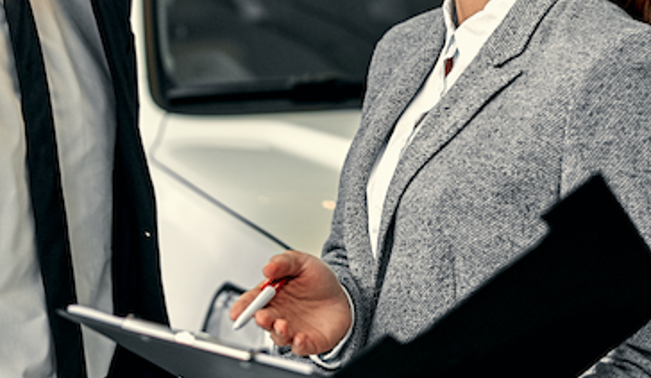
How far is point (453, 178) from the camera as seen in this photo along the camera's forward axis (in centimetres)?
112

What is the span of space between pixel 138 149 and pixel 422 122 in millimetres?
357

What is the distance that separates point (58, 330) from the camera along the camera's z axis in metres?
1.25

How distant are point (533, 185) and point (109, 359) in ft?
1.88

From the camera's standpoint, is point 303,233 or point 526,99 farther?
point 303,233

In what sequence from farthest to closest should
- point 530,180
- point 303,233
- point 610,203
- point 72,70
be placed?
point 303,233 → point 72,70 → point 530,180 → point 610,203

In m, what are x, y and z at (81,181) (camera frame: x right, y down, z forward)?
(-0.27, -0.01, 1.33)

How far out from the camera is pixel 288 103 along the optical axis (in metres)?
2.59

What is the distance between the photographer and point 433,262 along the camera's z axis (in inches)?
44.6

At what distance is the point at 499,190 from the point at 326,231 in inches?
27.8

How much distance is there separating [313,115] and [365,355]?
64.9 inches

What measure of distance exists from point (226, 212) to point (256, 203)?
55 mm

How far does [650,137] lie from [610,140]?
0.11ft

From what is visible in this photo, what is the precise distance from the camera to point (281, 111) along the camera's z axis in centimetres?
253

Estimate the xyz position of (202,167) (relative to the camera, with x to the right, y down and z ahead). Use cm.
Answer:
(-22, -4, 221)

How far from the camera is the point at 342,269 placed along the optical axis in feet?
4.42

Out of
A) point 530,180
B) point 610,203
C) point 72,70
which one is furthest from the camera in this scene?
point 72,70

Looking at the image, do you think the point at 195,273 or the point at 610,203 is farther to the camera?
the point at 195,273

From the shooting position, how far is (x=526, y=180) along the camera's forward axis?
108cm

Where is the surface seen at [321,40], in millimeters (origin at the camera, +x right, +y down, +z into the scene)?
(-11, -340, 2777)

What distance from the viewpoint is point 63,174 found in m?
1.31

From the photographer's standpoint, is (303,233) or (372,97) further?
(303,233)

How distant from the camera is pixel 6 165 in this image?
122 cm
